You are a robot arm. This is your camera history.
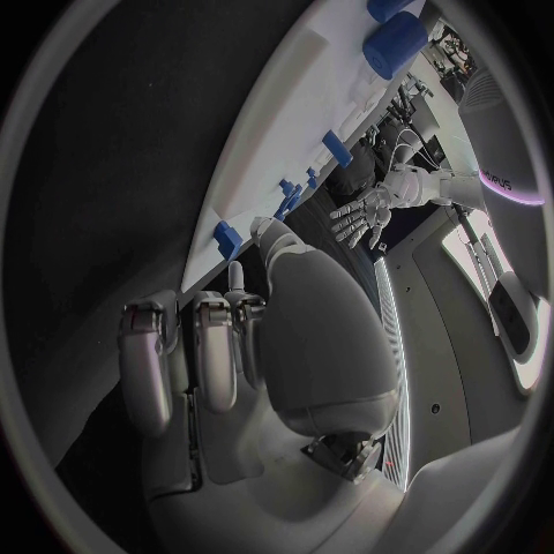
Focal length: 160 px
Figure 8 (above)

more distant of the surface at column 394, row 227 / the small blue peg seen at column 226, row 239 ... The surface at column 394, row 227
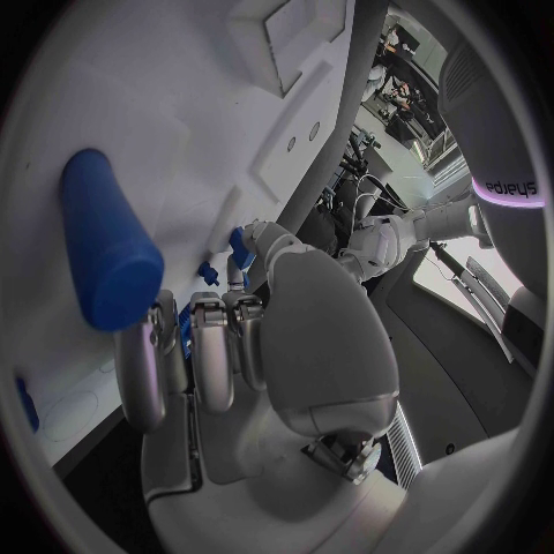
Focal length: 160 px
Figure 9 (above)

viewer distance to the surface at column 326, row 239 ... 132 centimeters
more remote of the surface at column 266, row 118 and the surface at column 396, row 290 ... The surface at column 396, row 290
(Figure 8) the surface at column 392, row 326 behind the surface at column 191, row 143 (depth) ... 162 centimeters
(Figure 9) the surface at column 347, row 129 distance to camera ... 32 centimeters
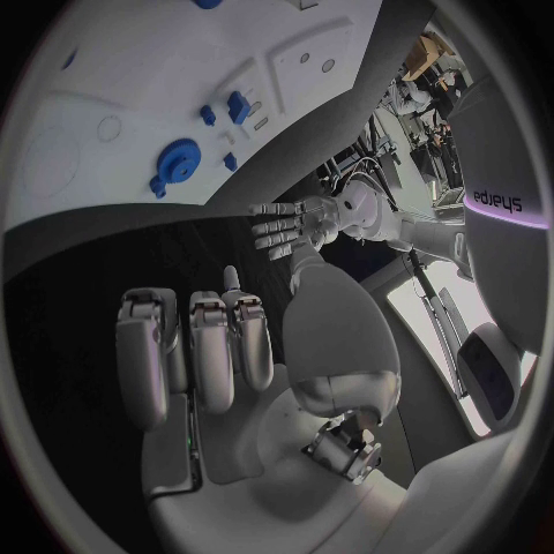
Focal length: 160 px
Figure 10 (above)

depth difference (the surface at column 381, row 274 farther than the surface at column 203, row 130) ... 240 centimeters
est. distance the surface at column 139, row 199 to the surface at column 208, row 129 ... 12 centimeters
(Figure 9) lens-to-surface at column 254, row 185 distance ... 13 centimeters
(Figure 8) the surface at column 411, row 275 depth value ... 190 centimeters
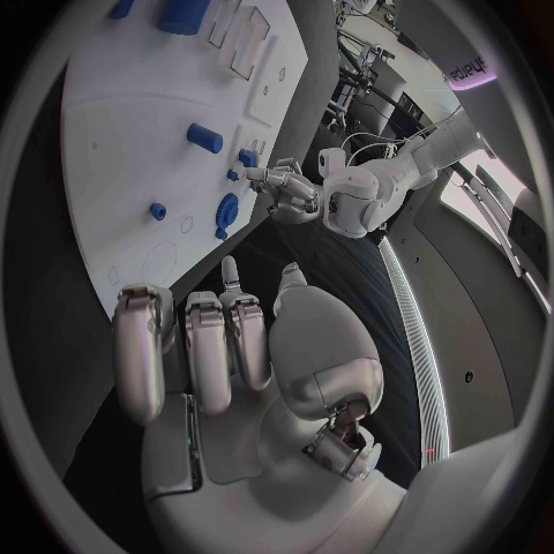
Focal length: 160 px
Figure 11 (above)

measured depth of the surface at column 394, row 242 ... 233 centimeters
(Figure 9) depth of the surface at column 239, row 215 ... 13 centimeters
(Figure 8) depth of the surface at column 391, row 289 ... 211 centimeters
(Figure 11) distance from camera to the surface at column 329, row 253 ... 147 centimeters
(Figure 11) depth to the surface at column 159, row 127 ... 8 centimeters
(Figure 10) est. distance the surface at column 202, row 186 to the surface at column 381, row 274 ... 319 centimeters
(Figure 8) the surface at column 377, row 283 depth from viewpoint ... 241 centimeters
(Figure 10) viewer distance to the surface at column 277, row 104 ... 17 centimeters
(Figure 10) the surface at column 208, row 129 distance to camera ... 15 centimeters
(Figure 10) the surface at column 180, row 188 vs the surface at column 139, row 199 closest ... The surface at column 139, row 199
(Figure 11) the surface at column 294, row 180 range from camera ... 24 centimeters
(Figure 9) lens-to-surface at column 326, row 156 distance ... 33 centimeters
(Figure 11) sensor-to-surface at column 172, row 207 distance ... 15 centimeters
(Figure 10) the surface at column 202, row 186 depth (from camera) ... 25 centimeters
